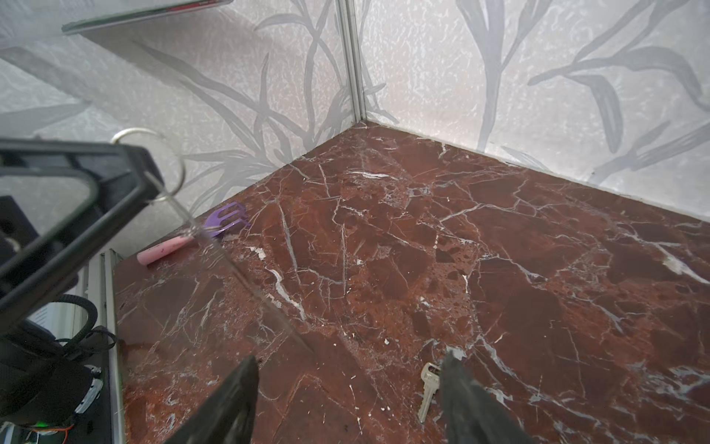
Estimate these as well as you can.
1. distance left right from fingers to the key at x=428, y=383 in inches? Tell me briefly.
4 inches right, roughly.
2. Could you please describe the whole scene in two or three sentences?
A reddish-brown, marble-patterned surface with pale veins meets light walls decorated with grey leaf designs. A small metal key lies near the bottom of the view, and a utensil-like object with a pink handle and a purple head rests by the wall on the left. Dark gripper parts and some black cabling show at the left and bottom edges.
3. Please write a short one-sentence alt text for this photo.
A robot gripper's view of a red marble-patterned surface with a key and a pink-and-purple utensil on it.
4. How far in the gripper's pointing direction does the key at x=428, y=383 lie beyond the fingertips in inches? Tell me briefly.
Roughly 4 inches ahead of the tips.
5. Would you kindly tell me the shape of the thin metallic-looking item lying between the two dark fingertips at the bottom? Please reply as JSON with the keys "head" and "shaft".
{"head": "broad and rounded", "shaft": "long and narrow"}
